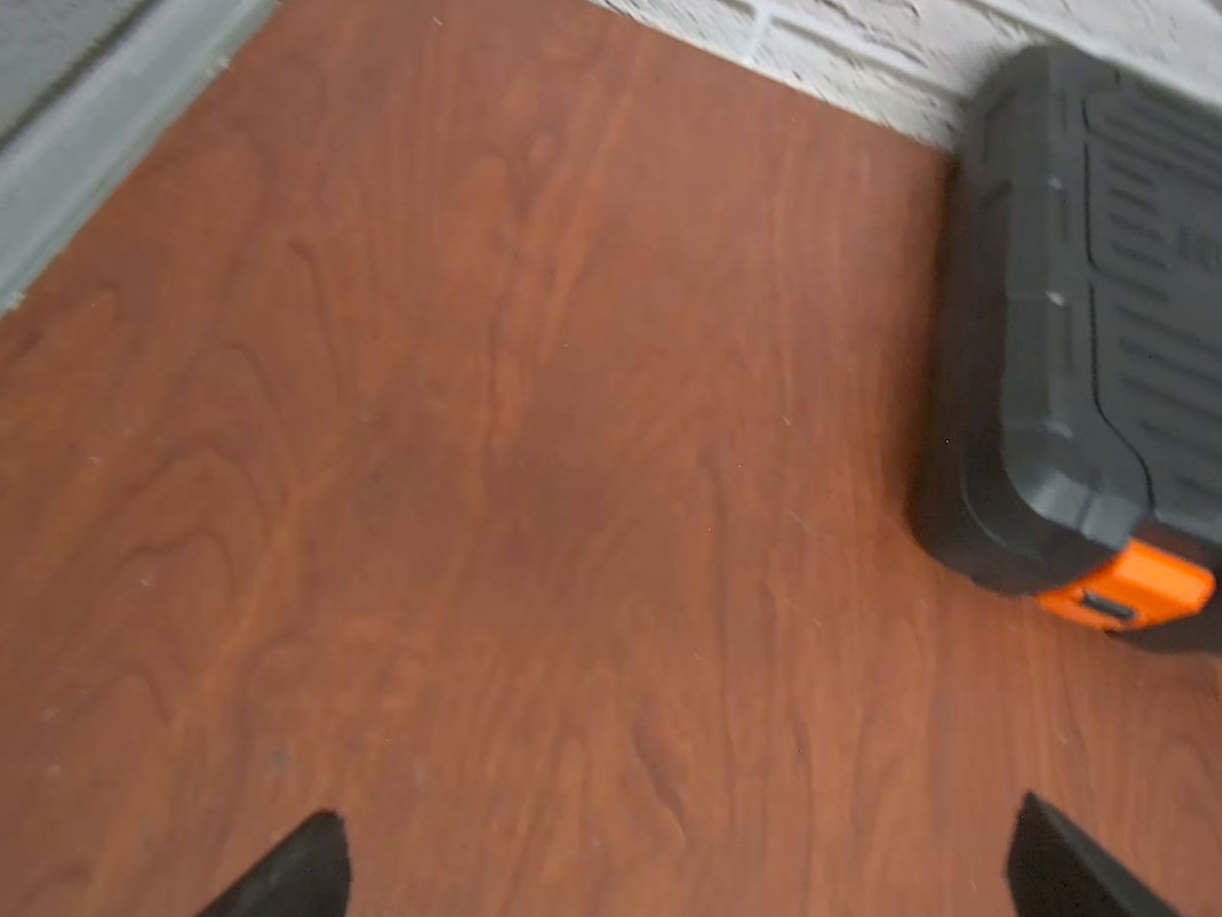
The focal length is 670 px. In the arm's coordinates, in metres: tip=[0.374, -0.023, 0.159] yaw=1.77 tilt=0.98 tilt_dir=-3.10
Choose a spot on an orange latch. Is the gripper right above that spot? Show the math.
Orange latch: at (1150, 587)
Spot straight below the gripper: (578, 832)
Error right in the image ~ 0.200 m
Error up in the image ~ 0.074 m
Image right, in the arm's axes = (cos(yaw), sin(yaw)) = (cos(1.77), sin(1.77)) = (-0.198, 0.980)
Image up, in the arm's axes = (-sin(yaw), cos(yaw)) = (-0.980, -0.198)
Move = error right * image right + error up * image up = 0.200 * (-0.198, 0.980) + 0.074 * (-0.980, -0.198) = (-0.112, 0.181) m
New position = tip + move = (0.374, -0.023) + (-0.112, 0.181) = (0.262, 0.158) m
Distance to move = sqrt((-0.112)**2 + 0.181**2) = 0.213 m
Lined up (within 0.02 m)? 0.213 >= 0.02, so no
